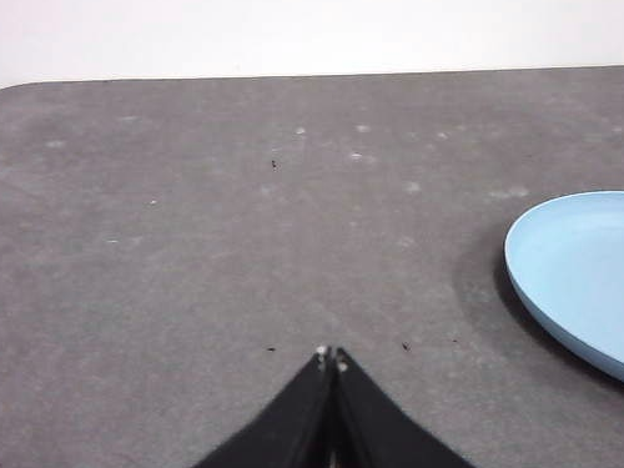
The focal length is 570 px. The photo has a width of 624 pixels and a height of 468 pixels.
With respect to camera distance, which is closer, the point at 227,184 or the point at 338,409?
the point at 338,409

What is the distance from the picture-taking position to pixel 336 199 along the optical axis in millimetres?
461

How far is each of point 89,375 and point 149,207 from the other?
183 millimetres

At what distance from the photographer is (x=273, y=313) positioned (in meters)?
0.335

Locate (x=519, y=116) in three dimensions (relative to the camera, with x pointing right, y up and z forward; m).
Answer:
(0.226, 0.128, 0.617)

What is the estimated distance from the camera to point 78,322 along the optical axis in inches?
13.06

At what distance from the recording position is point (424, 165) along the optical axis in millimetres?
514

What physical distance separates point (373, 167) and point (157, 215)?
7.59 inches

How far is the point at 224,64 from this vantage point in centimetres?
75.6

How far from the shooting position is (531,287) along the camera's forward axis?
33.9cm

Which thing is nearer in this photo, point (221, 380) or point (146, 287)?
point (221, 380)

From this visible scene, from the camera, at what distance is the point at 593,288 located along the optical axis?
341 millimetres

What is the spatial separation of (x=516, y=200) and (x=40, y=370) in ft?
1.170

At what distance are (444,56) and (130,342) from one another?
611 mm

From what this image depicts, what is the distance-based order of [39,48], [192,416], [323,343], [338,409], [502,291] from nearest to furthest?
[338,409] → [192,416] → [323,343] → [502,291] → [39,48]

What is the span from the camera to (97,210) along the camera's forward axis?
449 mm

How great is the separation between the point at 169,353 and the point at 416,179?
27.3cm

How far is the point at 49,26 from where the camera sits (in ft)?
2.359

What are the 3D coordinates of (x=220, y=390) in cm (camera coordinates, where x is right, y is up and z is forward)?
(-4.6, -7.8, 28.4)

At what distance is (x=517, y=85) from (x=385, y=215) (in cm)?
38.5

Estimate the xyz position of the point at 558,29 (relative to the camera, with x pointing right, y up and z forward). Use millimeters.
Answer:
(329, 273, 759)

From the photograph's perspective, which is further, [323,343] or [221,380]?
[323,343]

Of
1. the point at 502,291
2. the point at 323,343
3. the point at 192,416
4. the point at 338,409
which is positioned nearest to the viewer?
the point at 338,409
